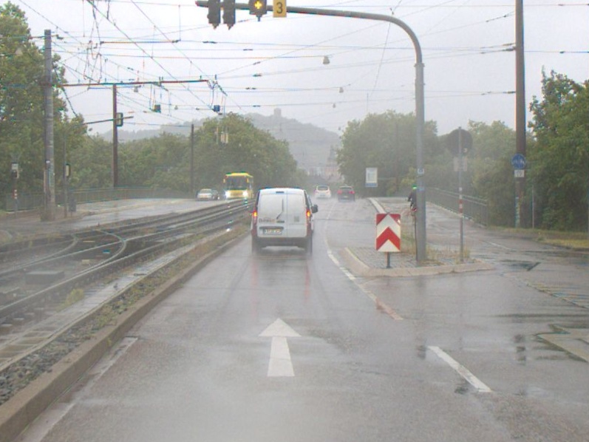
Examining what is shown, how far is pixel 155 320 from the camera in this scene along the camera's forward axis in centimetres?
1501

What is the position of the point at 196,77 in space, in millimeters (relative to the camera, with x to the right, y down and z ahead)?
(-2177, -3030, 26402)

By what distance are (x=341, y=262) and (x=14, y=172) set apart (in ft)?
176

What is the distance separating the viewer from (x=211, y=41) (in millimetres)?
26373

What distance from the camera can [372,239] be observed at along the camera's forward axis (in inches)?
975

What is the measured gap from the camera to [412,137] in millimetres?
24765

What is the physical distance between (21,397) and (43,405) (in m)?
0.26

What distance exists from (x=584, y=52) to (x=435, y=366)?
18.5 metres

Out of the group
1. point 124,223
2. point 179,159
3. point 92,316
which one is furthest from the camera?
point 124,223

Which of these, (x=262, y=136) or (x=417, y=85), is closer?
(x=262, y=136)

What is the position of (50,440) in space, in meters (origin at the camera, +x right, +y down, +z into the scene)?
(-1.55, 1.33, 7.61)

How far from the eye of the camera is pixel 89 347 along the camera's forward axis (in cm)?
1107

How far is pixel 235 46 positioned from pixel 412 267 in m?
6.21

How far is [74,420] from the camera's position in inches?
328

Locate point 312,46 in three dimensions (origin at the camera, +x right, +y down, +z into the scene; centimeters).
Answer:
(39, -345, 2462)

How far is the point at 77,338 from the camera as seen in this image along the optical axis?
38.3 feet

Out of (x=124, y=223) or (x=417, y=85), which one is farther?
(x=124, y=223)

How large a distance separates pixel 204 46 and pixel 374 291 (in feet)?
21.2

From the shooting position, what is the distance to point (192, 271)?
23.1m

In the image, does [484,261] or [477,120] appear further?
[484,261]

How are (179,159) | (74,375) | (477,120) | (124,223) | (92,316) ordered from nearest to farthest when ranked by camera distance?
(74,375) < (92,316) < (477,120) < (179,159) < (124,223)

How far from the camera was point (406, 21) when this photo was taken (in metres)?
24.5

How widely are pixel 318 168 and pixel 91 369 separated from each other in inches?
580
